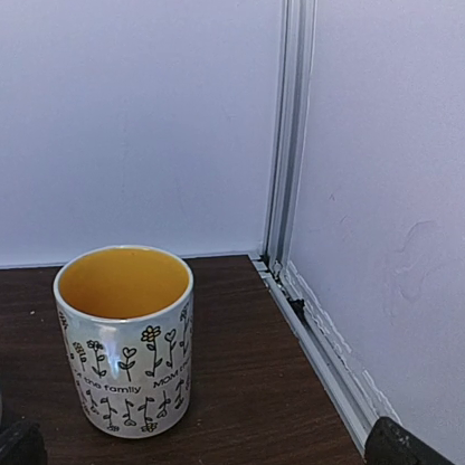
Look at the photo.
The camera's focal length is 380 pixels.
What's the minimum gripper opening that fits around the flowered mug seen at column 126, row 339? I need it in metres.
I'd put it at 0.081 metres.
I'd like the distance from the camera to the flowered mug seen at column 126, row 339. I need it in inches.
8.0 inches or so.
